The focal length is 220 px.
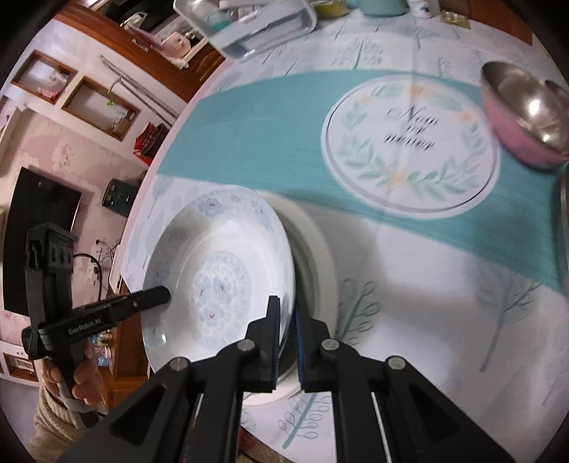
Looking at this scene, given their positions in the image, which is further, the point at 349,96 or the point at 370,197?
the point at 349,96

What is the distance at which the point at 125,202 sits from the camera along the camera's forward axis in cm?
113.0

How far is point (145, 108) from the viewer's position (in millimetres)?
1070

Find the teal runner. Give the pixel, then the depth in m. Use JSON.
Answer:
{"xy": [256, 118], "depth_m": 0.290}

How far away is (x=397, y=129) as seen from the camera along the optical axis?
0.592 feet

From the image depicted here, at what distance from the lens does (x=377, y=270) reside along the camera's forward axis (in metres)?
0.163

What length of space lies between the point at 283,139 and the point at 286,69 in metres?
0.191

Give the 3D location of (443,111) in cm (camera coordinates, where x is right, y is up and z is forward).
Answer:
(17.3, 14.6, 15.6)

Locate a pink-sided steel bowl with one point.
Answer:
(526, 107)

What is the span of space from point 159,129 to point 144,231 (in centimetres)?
113.0

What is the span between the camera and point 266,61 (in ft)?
1.132

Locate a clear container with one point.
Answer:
[249,25]

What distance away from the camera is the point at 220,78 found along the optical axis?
426mm

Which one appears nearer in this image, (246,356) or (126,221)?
(246,356)

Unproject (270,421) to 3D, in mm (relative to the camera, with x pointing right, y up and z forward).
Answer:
(-15, -177, 167)

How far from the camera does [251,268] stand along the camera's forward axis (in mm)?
158

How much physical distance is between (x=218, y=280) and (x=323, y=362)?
0.124m

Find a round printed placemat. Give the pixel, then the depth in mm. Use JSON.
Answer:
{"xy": [409, 142], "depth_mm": 171}

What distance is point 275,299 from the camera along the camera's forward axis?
111mm

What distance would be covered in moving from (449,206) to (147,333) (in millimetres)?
300

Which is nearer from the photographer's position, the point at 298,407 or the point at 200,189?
the point at 298,407
